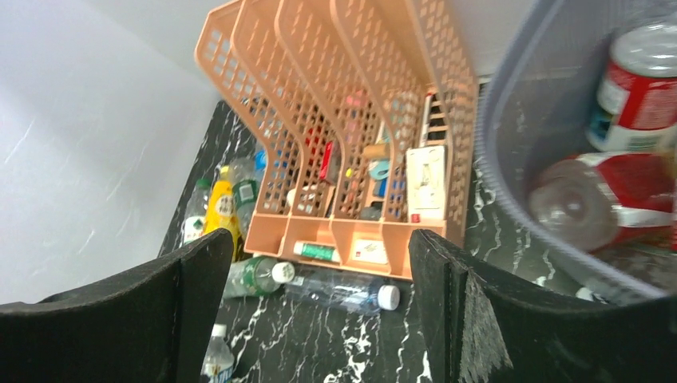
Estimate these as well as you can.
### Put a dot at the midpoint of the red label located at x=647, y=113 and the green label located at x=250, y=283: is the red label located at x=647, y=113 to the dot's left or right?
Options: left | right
right

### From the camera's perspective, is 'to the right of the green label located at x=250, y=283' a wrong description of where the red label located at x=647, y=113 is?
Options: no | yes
no

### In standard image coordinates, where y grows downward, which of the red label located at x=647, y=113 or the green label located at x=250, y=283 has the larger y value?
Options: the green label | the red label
the green label

